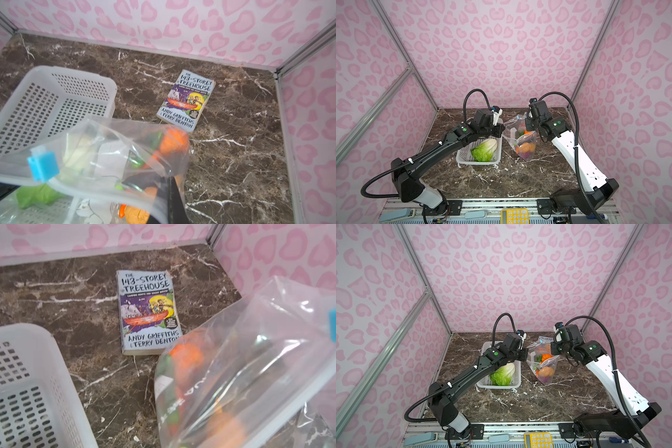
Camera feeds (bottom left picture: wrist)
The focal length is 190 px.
Operator: In the real world, how wide is the paperback book at (149, 312)? Report lengths in cm. Number only.
Robot: 12.8
Operator: What's the depth of the paperback book at (149, 312) in this frame? Report lengths in cm. Number only.
Robot: 42.5
